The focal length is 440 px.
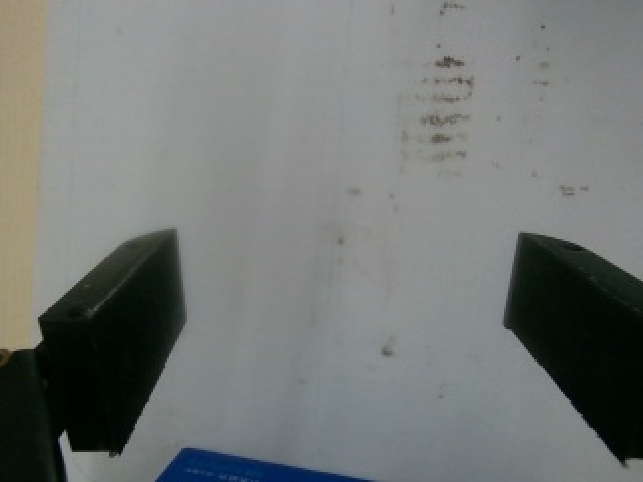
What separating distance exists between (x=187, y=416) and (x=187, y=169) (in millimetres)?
164

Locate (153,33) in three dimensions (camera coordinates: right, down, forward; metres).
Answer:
(-0.109, -0.135, 0.276)

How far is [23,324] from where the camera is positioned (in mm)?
292

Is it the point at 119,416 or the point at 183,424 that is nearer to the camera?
the point at 119,416

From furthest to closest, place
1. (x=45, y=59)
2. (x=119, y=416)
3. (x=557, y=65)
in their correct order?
1. (x=45, y=59)
2. (x=557, y=65)
3. (x=119, y=416)

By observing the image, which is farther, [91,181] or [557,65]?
[91,181]

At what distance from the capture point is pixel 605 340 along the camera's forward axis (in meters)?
0.076

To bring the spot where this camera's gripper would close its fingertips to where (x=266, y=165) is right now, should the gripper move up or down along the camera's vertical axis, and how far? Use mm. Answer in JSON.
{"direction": "up", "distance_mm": 55}

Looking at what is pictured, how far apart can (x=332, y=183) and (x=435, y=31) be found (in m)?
0.109

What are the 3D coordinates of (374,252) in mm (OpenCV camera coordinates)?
(32, 7, 272)

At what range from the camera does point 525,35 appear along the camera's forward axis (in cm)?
26.0

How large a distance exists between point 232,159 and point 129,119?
0.075m

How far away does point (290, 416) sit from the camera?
0.281 metres

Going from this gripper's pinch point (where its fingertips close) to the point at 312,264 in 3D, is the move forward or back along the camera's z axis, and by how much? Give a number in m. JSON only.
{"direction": "forward", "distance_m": 0.162}

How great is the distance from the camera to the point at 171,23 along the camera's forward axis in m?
0.275

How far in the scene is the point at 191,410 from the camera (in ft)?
0.937

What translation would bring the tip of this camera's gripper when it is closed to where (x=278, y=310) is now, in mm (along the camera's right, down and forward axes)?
(-32, 37, 164)

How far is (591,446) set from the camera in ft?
0.879

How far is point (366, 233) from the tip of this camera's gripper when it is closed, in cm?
16.0

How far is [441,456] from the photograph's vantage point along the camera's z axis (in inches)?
10.81

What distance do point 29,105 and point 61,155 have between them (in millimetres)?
41

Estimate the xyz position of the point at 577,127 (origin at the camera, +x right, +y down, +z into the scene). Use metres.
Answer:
(0.149, -0.066, 0.260)

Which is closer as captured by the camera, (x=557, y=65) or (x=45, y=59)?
(x=557, y=65)

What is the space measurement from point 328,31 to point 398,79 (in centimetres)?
5.3

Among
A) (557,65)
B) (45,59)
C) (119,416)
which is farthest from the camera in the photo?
(45,59)

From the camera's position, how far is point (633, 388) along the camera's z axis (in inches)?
2.78

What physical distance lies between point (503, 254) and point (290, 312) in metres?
0.135
